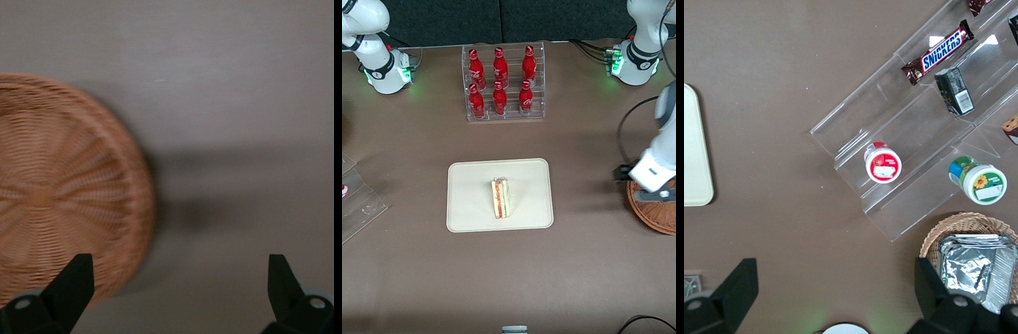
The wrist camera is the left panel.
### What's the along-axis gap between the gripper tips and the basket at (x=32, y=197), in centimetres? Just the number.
22.2

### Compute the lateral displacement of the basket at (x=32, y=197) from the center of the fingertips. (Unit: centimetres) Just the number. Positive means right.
-21.0

